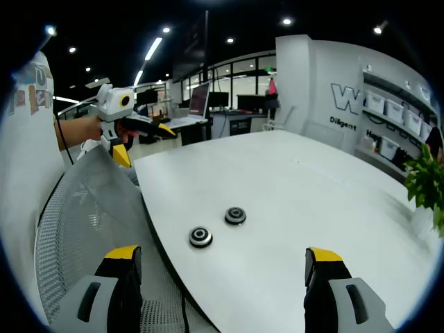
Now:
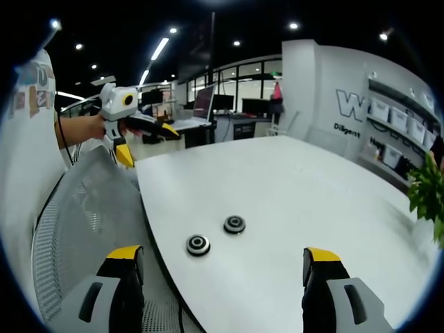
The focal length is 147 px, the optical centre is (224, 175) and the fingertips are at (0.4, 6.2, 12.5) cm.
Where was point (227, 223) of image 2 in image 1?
[228, 214]
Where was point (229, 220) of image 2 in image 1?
[230, 212]
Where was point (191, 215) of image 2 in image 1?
[192, 208]
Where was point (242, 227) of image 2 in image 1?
[243, 218]
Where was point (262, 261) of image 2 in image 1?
[264, 251]
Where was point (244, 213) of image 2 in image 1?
[244, 205]
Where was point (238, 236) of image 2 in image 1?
[239, 227]
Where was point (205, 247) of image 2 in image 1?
[207, 239]
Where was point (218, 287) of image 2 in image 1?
[222, 278]
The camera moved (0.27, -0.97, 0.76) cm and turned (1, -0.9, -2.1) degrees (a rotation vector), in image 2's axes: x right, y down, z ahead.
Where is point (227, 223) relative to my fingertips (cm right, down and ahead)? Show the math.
Same point in image 1: (228, 214)
Lens distortion: small
Corrected for the turn = (228, 214) rotated by (-1, 0.9, 2.1) degrees = (229, 217)
Disparity in y = 217 - 223 = -6 px, too small to triangulate
Depth by eye: about 28.7 cm
Right of the camera: about 0.8 cm
Down from the camera: about 9.6 cm
From the fingertips = (right, down, depth) - fingertips = (0.8, 9.6, 28.7) - (0.4, 6.2, 12.5) = (0.4, 3.4, 16.2) cm
Would closing now pinch that exact spot? no
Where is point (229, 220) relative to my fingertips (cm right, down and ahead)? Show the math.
Same point in image 1: (230, 212)
Lens distortion: small
Corrected for the turn = (230, 212) rotated by (-1, 0.9, 2.1) degrees = (231, 215)
Disparity in y = 215 - 220 = -5 px, too small to triangulate
Depth by eye: about 29.0 cm
Right of the camera: about 1.2 cm
Down from the camera: about 9.3 cm
From the fingertips = (right, down, depth) - fingertips = (1.2, 9.3, 29.0) - (0.4, 6.2, 12.5) = (0.8, 3.1, 16.5) cm
Would closing now pinch that exact spot? no
